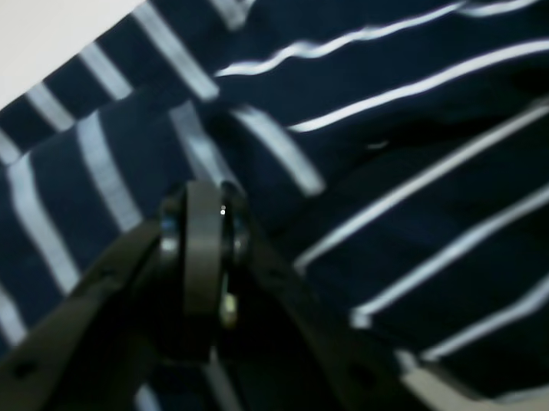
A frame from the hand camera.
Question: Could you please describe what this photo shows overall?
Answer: A crumpled dark navy cloth with pale stripes fills most of the view, lying on a light-coloured surface. The dark, blurry shape of a gripper reaches in from the bottom edge, over the fabric.

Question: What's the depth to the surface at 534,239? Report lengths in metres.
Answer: 0.180 m

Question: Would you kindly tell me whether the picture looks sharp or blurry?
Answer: Rather blurry

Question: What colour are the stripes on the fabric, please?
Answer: White to pale grey

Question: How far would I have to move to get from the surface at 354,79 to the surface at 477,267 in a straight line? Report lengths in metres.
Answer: 0.089 m

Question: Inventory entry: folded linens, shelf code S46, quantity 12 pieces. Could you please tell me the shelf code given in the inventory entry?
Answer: S46

